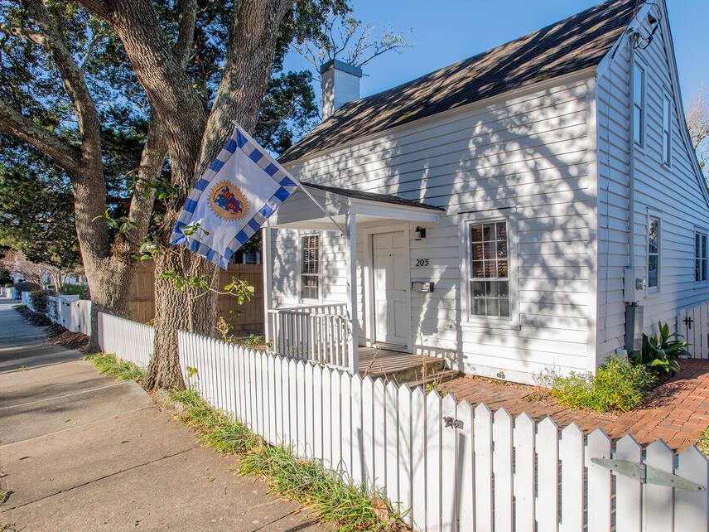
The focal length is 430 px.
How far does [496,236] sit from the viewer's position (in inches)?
267

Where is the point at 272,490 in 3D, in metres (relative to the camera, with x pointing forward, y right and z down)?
(3.72, -0.70, 1.93)

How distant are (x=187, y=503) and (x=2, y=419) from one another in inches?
159

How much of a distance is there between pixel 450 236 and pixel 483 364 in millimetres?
2230

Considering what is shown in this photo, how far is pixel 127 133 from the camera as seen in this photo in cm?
1497

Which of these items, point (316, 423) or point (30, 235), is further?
point (30, 235)

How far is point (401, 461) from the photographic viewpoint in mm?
3060

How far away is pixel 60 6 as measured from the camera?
442 inches

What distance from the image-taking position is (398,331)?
827 cm

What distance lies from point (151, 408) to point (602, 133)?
754 centimetres

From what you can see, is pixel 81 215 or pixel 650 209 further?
pixel 81 215

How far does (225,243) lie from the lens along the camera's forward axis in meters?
5.58

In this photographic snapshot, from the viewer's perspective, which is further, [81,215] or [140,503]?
[81,215]

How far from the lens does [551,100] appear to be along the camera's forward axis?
20.0ft

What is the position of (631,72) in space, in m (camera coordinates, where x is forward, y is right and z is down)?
(6.76, 4.59, -3.20)

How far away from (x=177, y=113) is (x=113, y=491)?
16.5 feet

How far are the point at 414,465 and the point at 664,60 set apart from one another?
988 cm

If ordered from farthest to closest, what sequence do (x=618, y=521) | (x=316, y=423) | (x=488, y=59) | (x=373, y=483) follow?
1. (x=488, y=59)
2. (x=316, y=423)
3. (x=373, y=483)
4. (x=618, y=521)

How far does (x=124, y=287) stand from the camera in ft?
38.5

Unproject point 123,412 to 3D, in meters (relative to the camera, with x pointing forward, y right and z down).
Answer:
(6.06, -3.11, 1.99)

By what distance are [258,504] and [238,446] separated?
3.95 ft

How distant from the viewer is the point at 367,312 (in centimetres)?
882

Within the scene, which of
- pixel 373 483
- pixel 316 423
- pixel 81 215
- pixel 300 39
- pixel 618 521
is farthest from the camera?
pixel 300 39
